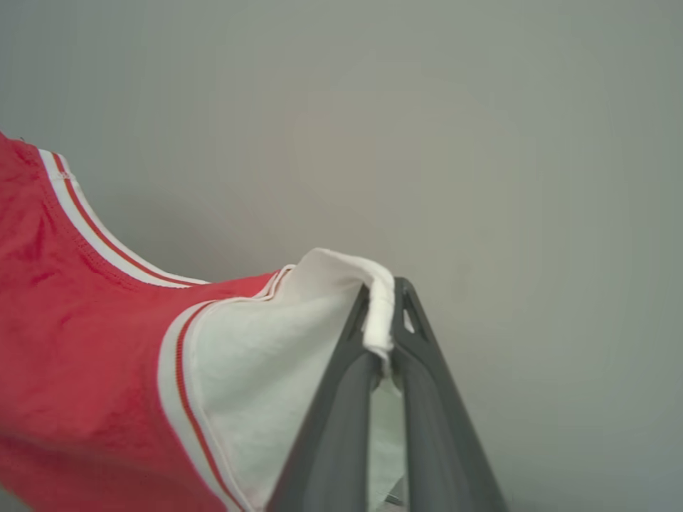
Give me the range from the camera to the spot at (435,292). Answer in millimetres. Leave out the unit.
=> 335
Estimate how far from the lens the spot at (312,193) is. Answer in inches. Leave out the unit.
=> 12.8
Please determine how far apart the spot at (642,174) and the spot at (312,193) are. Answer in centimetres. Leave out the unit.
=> 25.7
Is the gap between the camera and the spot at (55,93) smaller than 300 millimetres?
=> no
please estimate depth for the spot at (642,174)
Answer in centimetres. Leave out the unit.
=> 22.1
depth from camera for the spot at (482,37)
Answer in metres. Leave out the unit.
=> 0.222
